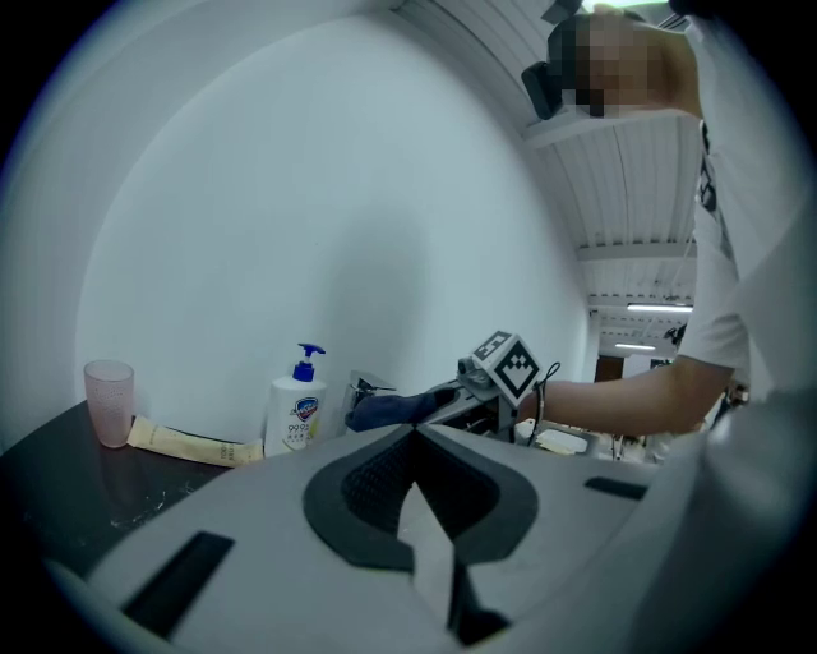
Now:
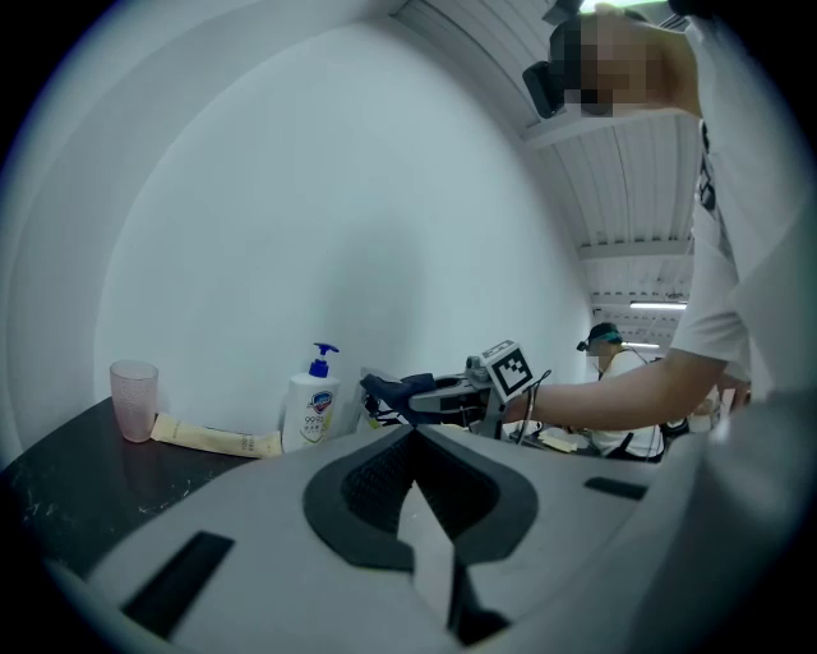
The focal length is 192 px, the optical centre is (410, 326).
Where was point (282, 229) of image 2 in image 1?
[268, 220]
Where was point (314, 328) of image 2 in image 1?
[300, 328]
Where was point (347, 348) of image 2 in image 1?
[337, 349]
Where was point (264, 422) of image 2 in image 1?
[246, 428]
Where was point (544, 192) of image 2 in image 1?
[543, 192]
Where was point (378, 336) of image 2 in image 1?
[370, 337]
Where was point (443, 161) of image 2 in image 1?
[441, 156]
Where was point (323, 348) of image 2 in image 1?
[308, 349]
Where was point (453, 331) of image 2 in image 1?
[451, 332]
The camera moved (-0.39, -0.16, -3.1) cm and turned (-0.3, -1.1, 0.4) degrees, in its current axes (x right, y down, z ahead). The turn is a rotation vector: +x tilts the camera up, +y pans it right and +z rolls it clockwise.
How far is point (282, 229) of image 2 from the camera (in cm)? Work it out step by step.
In image 1: (268, 220)
Lens distortion: too large to triangulate
Estimated depth ≈ 30.7 cm
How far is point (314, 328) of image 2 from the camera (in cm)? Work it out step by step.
In image 1: (300, 328)
Lens distortion: too large to triangulate
Estimated depth ≈ 35.7 cm
